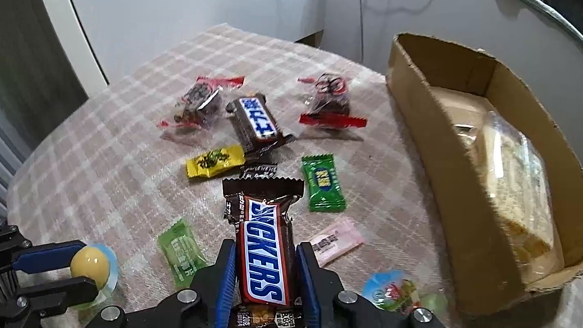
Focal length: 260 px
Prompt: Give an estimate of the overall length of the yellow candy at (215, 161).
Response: 4.6 cm

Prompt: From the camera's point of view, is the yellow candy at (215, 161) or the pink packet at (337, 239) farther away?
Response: the yellow candy

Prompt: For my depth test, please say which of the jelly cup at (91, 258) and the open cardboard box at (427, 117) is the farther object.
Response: the open cardboard box

